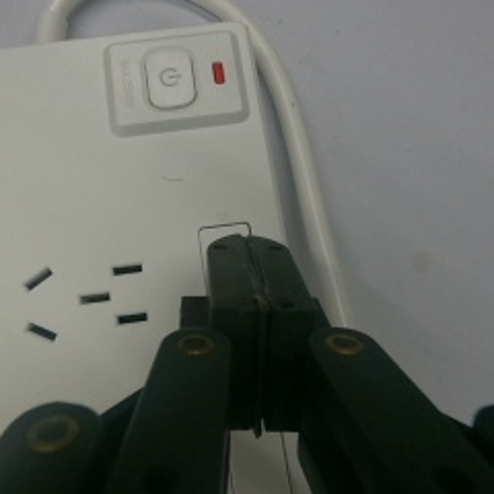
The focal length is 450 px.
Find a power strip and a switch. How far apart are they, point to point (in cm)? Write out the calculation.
Power strip: at (120, 171), depth ≈ 12.1 cm
Switch: at (167, 60), depth ≈ 12.6 cm
Gap across the image ≈ 3.4 cm
Depth gap = 12.6 − 12.1 = 0.5 cm
Straight-line distance = √(gap across the image² + depth gap²) = √(3.4² + 0.5²) = 3.4 cm
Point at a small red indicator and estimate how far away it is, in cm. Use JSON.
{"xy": [219, 77], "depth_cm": 12.5}
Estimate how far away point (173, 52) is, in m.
0.126
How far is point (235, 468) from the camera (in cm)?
10.2
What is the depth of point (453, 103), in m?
0.152
